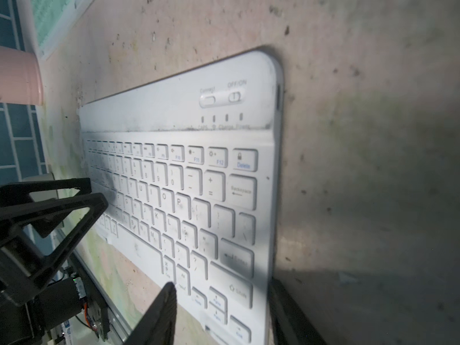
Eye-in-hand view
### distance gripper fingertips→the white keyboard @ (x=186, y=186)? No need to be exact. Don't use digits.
Two inches.

